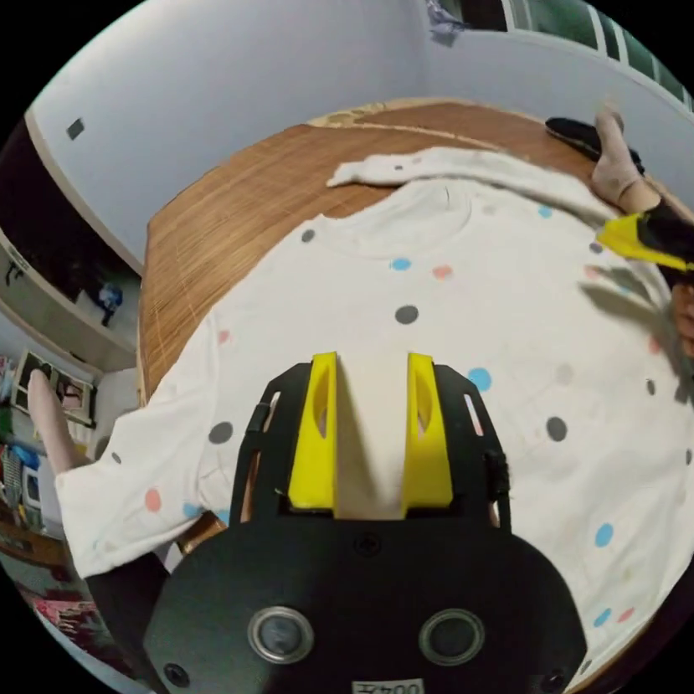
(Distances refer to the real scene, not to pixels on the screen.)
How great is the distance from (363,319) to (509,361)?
0.141 meters

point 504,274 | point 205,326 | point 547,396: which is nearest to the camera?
point 547,396

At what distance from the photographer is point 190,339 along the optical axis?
11.45 inches

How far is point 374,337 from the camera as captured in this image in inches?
8.52

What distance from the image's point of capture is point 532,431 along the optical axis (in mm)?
138

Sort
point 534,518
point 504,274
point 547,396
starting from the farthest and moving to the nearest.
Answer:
point 504,274 → point 547,396 → point 534,518

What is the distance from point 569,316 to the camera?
170 millimetres

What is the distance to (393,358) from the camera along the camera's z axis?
0.654 feet

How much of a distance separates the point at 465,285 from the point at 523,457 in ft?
0.570

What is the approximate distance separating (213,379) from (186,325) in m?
0.140

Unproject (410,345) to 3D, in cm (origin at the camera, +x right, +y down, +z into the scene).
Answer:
(5.6, -0.2, 20.3)

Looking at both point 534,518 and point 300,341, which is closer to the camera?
point 534,518

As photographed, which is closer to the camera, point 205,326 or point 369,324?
point 369,324

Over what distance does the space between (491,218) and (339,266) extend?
0.738ft

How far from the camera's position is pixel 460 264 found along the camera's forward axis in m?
0.238

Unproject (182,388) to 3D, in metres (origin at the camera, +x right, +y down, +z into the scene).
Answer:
(-0.210, 0.048, 0.257)

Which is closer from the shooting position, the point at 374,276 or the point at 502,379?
the point at 502,379

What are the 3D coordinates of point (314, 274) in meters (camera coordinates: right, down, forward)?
(-0.041, -0.089, 0.282)

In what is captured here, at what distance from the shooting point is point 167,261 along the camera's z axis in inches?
18.90

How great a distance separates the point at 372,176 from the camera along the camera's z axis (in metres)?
0.370

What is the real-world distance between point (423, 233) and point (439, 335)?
0.518ft

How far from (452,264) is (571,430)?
205mm

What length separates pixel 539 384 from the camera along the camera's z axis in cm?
15.3
